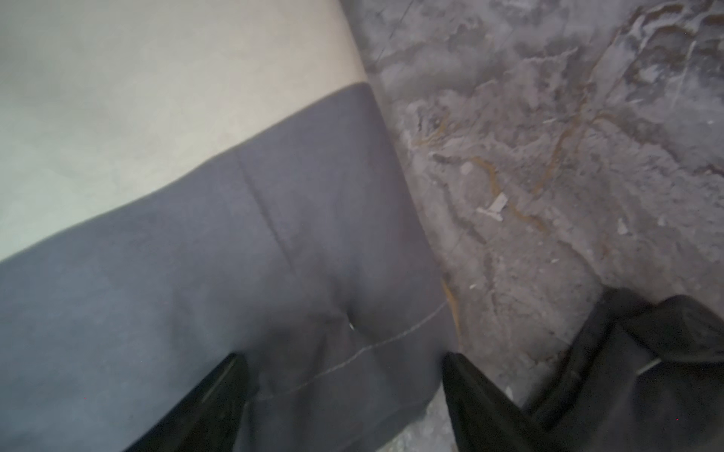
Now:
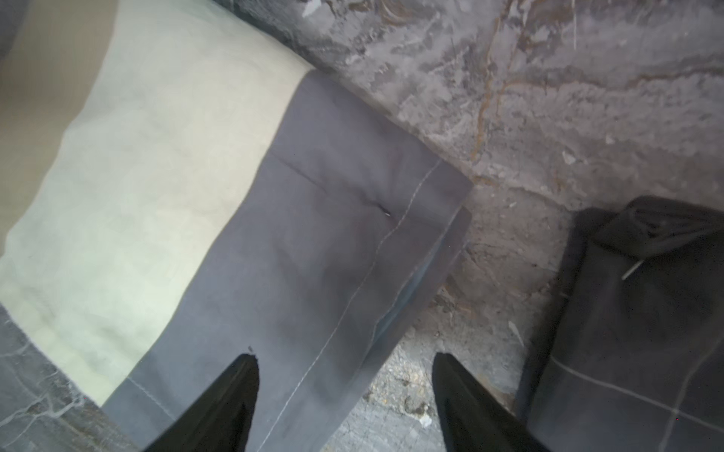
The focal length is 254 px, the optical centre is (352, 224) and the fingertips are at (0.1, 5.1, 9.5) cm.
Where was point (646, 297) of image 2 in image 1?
[661, 403]
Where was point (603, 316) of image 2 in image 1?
[619, 415]
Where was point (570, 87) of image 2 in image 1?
[652, 150]
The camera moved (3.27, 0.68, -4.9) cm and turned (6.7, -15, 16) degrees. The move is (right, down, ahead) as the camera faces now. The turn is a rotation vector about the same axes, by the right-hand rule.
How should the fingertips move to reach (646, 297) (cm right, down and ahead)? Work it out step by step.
In image 1: (661, 403)
Lens distortion: small
Without the rotation = (661, 403) rotated by (-6.7, 15, -16) degrees = (1065, 405)
Parallax in x = 1065 - 646 = 419 px
Pixels from centre = 1065 - 352 = 713 px
Depth = (focal length * move right - pixels from centre * move ahead) / parallax = (254 * 3.27 - 713 * (-4.9)) / 419 = (830.58 - (-3493.7)) / 419 = 4324.28 / 419 = 10.3 cm
Right of the camera ~ 12.0 cm
Down from the camera ~ 2.8 cm
From the fingertips = (right, down, depth) - fingertips = (12.0, 2.8, 10.3) - (0.1, 5.1, 9.5) = (11.9, -2.3, 0.8) cm
Between the fingers? no
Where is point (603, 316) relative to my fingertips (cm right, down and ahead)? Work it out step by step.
In image 1: (619, 415)
Lens distortion: small
Without the rotation = (619, 415) rotated by (-6.7, 15, -16) degrees = (966, 435)
Parallax in x = 966 - 603 = 363 px
Pixels from centre = 966 - 352 = 614 px
Depth = (focal length * move right - pixels from centre * move ahead) / parallax = (254 * 3.27 - 614 * (-4.9)) / 363 = (830.58 - (-3008.6)) / 363 = 3839.18 / 363 = 10.6 cm
Right of the camera ~ 10.6 cm
Down from the camera ~ 3.6 cm
From the fingertips = (right, down, depth) - fingertips = (10.6, 3.6, 10.6) - (0.1, 5.1, 9.5) = (10.5, -1.5, 1.1) cm
Between the fingers? no
